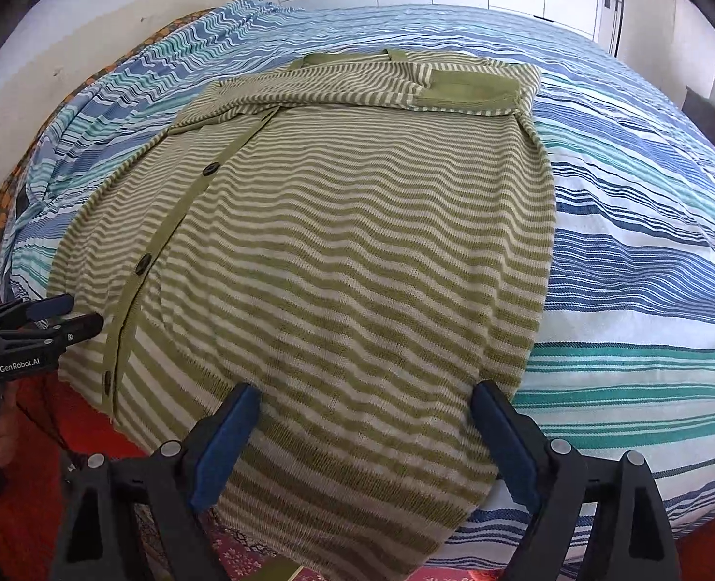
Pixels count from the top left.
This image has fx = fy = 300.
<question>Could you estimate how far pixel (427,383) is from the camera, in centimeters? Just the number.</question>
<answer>9.2</answer>
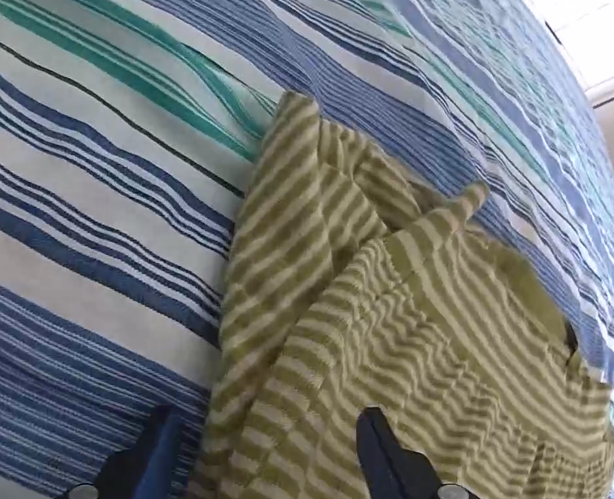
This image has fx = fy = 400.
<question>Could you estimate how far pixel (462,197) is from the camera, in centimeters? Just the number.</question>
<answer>22.4</answer>
